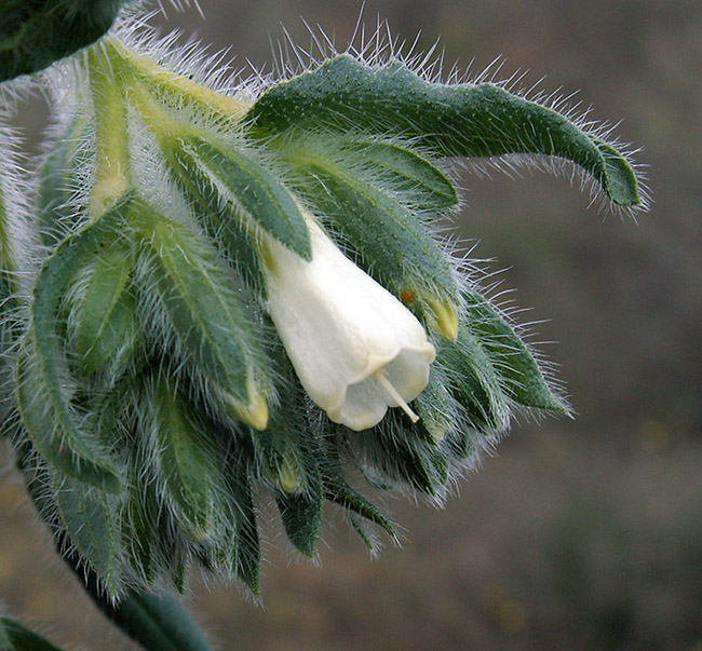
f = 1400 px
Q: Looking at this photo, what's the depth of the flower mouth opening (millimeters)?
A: 102
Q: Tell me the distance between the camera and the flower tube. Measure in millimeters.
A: 99
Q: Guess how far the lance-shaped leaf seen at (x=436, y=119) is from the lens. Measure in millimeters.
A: 115
